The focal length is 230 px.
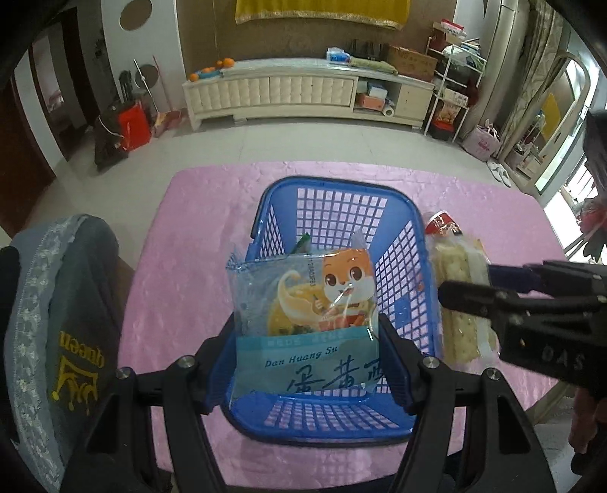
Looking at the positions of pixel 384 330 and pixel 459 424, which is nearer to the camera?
pixel 384 330

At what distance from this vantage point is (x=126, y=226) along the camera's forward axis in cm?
90.2

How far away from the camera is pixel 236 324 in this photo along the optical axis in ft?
0.335

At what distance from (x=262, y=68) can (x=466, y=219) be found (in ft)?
4.454

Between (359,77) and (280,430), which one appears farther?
(359,77)

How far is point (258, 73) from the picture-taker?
3.512ft

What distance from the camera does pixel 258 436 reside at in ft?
0.409

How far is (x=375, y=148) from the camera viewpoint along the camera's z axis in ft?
4.199

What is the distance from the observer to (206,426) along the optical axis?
0.212 metres

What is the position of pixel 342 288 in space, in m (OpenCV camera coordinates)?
(0.016, 0.016, 0.106)

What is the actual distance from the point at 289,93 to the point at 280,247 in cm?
138.1

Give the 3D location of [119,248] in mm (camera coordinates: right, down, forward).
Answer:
(-888, -24, 835)

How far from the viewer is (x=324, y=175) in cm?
45.8

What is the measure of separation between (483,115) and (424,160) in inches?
32.08

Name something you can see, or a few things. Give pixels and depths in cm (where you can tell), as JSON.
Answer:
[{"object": "clear snack wrapper", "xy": [304, 300]}, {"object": "pink tablecloth", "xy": [182, 273], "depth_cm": 32.5}, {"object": "window", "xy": [562, 182]}, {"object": "blue plastic lattice basket", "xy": [414, 288], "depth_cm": 22.7}]

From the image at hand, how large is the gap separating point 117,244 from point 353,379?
72.2 cm

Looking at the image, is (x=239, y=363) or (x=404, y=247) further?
(x=404, y=247)

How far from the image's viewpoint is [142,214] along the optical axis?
3.097 feet
